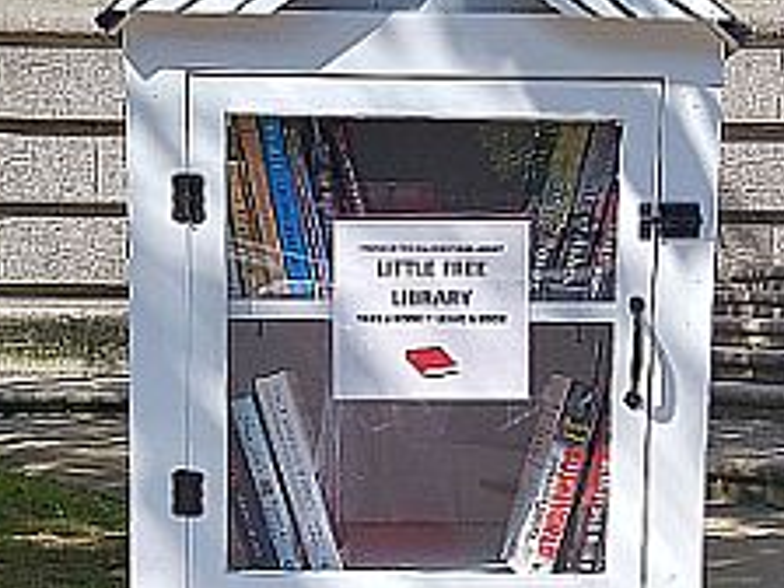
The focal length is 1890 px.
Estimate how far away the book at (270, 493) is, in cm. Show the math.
Edges: (238, 396), (290, 571)
Physical span ≈ 26.3 cm
Span in the image = √((290 - 238)² + (571 - 396)²) = 183 px
Distance from the camera = focal length · physical span / span in the image = 1890 · 26.3 / 183 = 271.6 cm
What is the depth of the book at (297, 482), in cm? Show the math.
Edges: (269, 375), (328, 570)
Physical span ≈ 29.5 cm
Span in the image = √((328 - 269)² + (570 - 375)²) = 204 px
Distance from the camera = focal length · physical span / span in the image = 1890 · 29.5 / 204 = 273.3 cm
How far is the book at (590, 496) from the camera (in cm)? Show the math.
Edges: (598, 439), (580, 574)
Physical span ≈ 19.8 cm
Span in the image = √((598 - 580)² + (574 - 439)²) = 136 px
Distance from the camera = focal length · physical span / span in the image = 1890 · 19.8 / 136 = 275.2 cm
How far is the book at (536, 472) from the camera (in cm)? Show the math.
Edges: (560, 375), (514, 569)
Physical span ≈ 29.2 cm
Span in the image = √((560 - 514)² + (569 - 375)²) = 199 px
Distance from the camera = focal length · physical span / span in the image = 1890 · 29.2 / 199 = 277.3 cm
